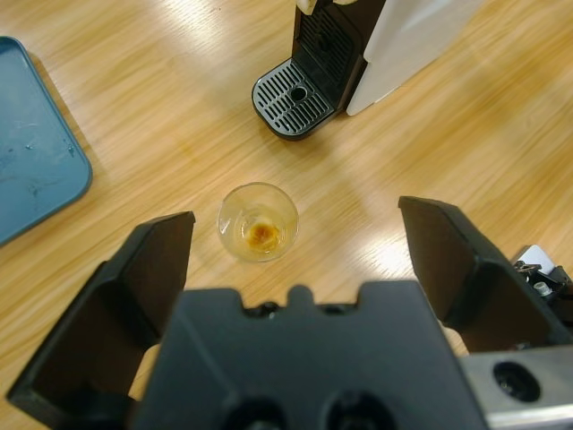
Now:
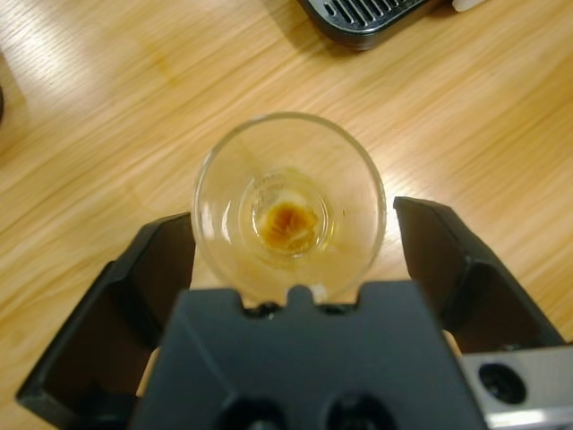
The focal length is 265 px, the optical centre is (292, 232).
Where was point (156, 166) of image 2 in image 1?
[185, 206]
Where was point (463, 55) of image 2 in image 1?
[356, 138]
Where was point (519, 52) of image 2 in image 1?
[390, 133]
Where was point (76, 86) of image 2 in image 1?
[138, 164]
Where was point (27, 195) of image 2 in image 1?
[108, 226]
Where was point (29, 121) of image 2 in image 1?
[109, 183]
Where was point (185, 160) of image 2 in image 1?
[202, 203]
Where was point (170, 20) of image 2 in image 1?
[192, 127]
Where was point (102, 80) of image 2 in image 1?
[154, 160]
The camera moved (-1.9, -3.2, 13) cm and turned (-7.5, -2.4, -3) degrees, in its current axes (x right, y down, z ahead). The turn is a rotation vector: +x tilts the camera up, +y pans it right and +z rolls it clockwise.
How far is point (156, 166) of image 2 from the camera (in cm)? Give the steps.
Match in image 1: (185, 206)
Lens distortion: small
Corrected for the turn = (185, 206) rotated by (7.5, 2.4, 3) degrees = (198, 166)
Shift in x = 198 - 156 = 42 px
Pixels from centre = 198 - 292 = -94 px
Depth = (focal length * move right - pixels from centre * move ahead) / shift = (265 * (-1.9) - (-94) * 13) / 42 = (-503.5 - (-1222)) / 42 = 718.5 / 42 = 17.1 cm
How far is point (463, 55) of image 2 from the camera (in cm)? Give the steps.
Match in image 1: (356, 138)
Lens distortion: small
Corrected for the turn = (356, 138) rotated by (7.5, 2.4, 3) degrees = (378, 100)
Shift in x = 378 - 463 = -85 px
Pixels from centre = 378 - 292 = 86 px
Depth = (focal length * move right - pixels from centre * move ahead) / shift = (265 * (-1.9) - 86 * 13) / (-85) = (-503.5 - 1118) / (-85) = -1621.5 / (-85) = 19.1 cm
